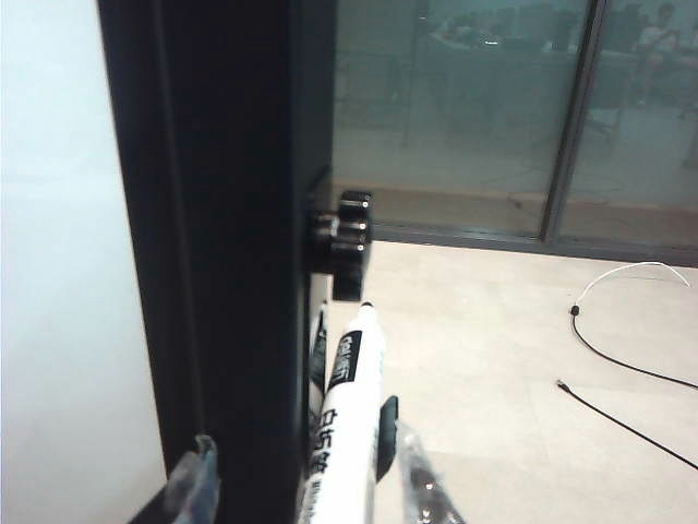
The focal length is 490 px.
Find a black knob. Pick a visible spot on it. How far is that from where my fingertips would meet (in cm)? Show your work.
Where the fingertips would meet: at (308, 453), depth ≈ 9.6 cm
Black knob: at (343, 234), depth ≈ 9.0 cm
Ahead = object depth - fingertip depth = 9.0 - 9.6 = -0.6 cm
Right of the fingertips ≈ 0.7 cm
Down from the fingertips ≈ -4.2 cm
Straight-line distance = √(ahead² + right² + down²) = √((-0.6)² + 0.7² + (-4.2)²) = 4.3 cm
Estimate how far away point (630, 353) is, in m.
1.59
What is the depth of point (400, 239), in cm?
216.4
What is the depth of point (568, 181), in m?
2.01
